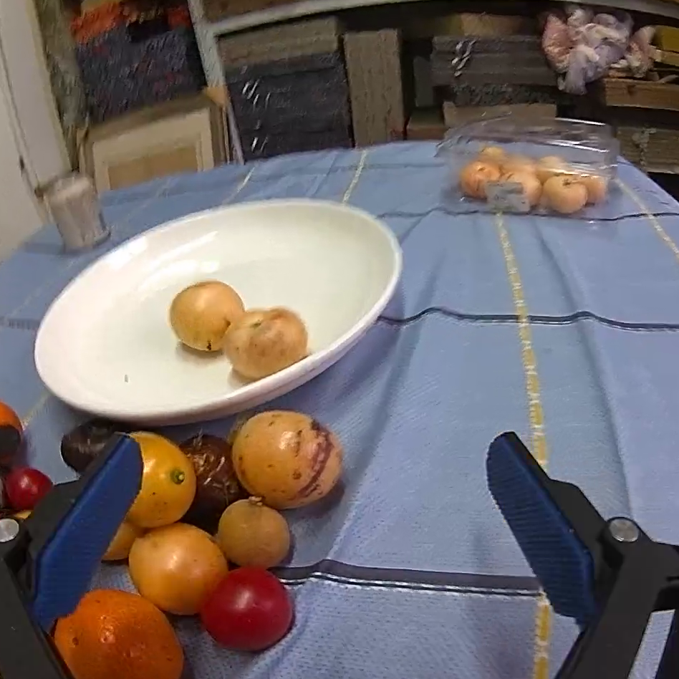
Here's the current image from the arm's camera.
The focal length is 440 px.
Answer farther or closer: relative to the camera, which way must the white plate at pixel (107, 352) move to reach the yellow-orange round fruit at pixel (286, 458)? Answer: closer
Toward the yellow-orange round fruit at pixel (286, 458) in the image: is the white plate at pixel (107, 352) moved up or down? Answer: down
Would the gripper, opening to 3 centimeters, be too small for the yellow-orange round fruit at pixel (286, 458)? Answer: yes
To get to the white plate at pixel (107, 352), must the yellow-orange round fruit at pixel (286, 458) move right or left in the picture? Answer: left
